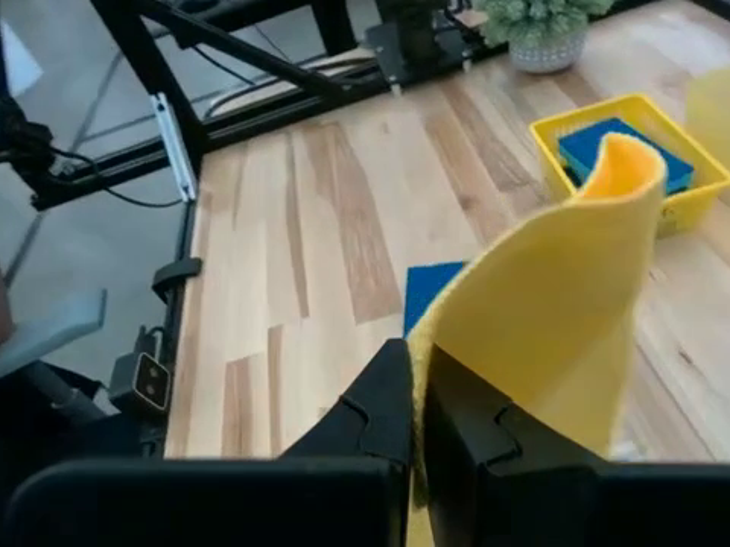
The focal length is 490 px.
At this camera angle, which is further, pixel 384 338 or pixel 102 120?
pixel 102 120

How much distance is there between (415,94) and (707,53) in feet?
1.181

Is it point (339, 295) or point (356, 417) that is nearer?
point (356, 417)

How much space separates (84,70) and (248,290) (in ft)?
13.836

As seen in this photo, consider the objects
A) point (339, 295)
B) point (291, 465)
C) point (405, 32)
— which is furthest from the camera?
point (405, 32)

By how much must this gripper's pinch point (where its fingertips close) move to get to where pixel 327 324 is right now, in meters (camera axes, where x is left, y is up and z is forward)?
(0.046, -0.030, 0.364)

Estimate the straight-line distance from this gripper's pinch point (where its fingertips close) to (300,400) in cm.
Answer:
33.5

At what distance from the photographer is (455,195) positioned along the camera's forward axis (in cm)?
54.6

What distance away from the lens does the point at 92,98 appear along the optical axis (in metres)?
3.471

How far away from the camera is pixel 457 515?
7.0 centimetres

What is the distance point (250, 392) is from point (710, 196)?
16.52 inches

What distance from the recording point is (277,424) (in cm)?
41.5

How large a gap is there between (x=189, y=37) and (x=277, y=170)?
0.209 metres

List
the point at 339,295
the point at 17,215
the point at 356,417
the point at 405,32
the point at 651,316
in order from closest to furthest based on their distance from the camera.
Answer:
the point at 356,417
the point at 651,316
the point at 339,295
the point at 405,32
the point at 17,215

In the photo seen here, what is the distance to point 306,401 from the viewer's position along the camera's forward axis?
423 millimetres

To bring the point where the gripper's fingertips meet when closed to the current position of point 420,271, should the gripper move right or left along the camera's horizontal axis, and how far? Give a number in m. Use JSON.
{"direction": "right", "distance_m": 0.042}

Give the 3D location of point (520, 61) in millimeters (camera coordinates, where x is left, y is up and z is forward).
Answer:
(-205, 278, 648)

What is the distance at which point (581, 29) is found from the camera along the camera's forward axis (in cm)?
60.1

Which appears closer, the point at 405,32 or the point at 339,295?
the point at 339,295

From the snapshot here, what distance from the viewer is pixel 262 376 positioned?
45.4cm

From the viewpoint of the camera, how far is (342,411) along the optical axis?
0.235ft

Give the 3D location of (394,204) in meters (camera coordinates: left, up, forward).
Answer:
(-0.034, 0.079, 0.564)

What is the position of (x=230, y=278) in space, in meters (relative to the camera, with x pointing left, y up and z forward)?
(0.151, -0.006, 0.555)

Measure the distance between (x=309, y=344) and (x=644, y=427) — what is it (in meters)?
0.277

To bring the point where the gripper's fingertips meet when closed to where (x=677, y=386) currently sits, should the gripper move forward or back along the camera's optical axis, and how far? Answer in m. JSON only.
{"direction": "forward", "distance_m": 0.241}

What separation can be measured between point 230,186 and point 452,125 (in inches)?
12.23

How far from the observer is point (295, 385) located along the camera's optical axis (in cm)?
43.7
